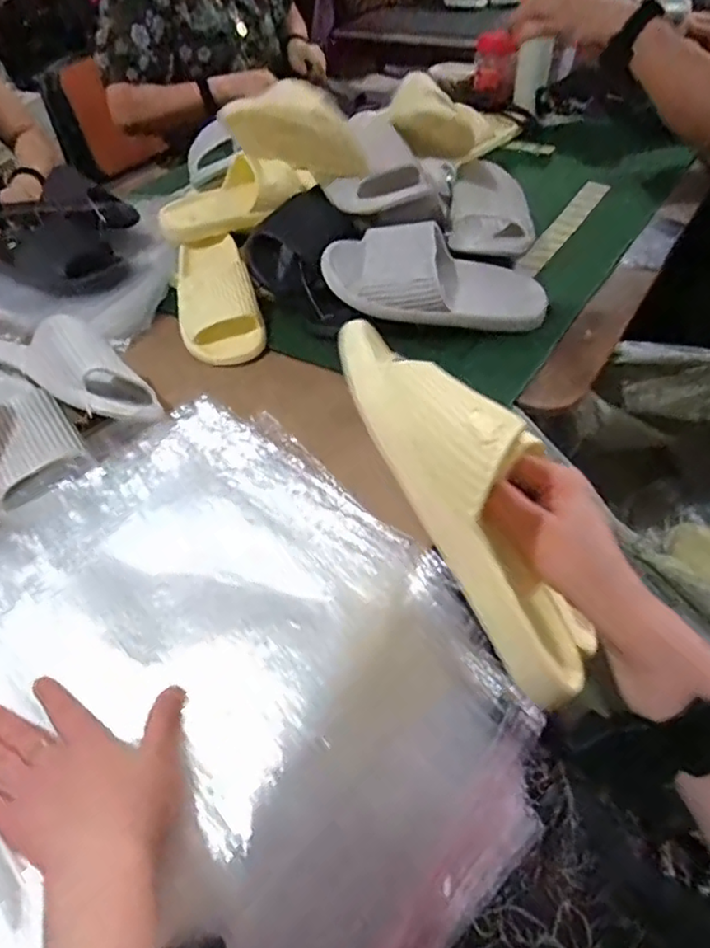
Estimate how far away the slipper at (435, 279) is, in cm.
76.5
